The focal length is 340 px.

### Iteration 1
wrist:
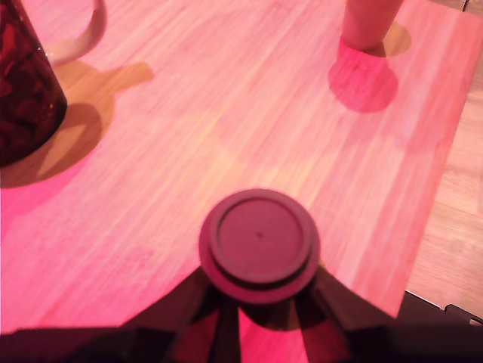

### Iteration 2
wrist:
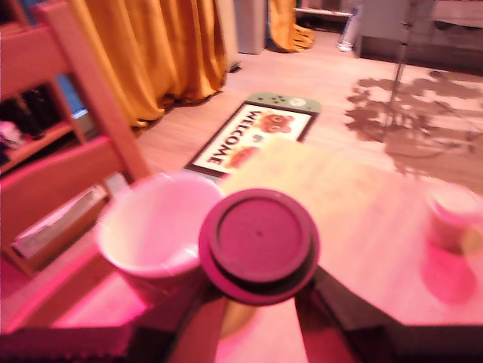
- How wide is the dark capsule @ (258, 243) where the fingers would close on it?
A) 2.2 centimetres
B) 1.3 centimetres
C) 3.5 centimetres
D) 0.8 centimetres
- C
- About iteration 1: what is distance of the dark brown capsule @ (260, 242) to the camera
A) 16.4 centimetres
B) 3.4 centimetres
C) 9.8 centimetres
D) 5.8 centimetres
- C
